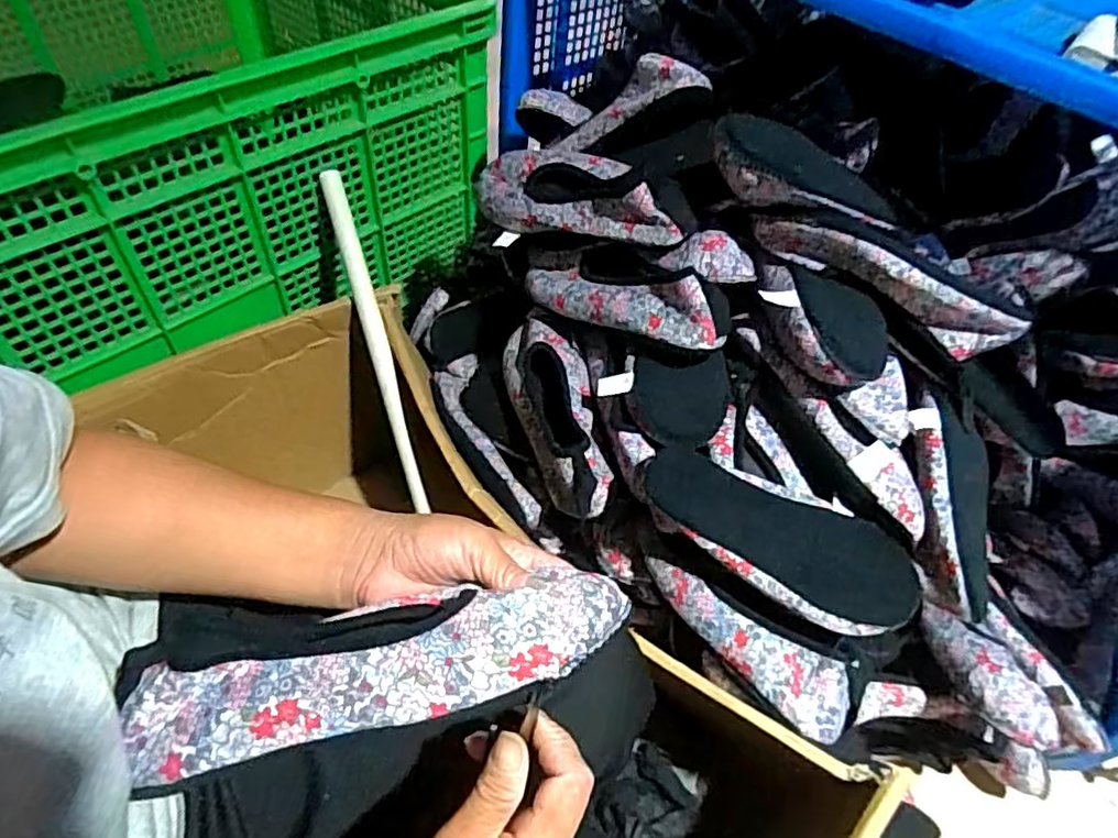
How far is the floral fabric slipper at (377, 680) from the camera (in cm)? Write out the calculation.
Edges: (120, 709), (623, 592)
Real span parallel to the image plane ≈ 25.8 cm
Span in pixels = √((623 - 120)² + (709 - 592)²) = 516 px
Focal length ≈ 680 px
Distance from the camera = focal length × real span / span in pixels = 680 × 25.8 / 516 = 34.0 cm
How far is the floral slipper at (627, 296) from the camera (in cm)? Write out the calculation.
Edges: (525, 274), (730, 329)
Real span parallel to the image plane ≈ 21.0 cm
Span in pixels = √((730 - 525)² + (329 - 274)²) = 212 px
Distance from the camera = focal length × real span / span in pixels = 680 × 21.0 / 212 = 67.4 cm
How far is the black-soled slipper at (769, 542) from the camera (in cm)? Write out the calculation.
Edges: (639, 479), (921, 599)
Real span parallel to the image plane ≈ 26.8 cm
Span in pixels = √((921 - 639)² + (599 - 479)²) = 306 px
Distance from the camera = focal length × real span / span in pixels = 680 × 26.8 / 306 = 59.6 cm
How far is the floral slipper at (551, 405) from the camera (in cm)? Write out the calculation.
Edges: (528, 316), (596, 518)
Real span parallel to the image plane ≈ 21.4 cm
Span in pixels = √((596 - 528)² + (518 - 316)²) = 213 px
Distance from the camera = focal length × real span / span in pixels = 680 × 21.4 / 213 = 68.3 cm
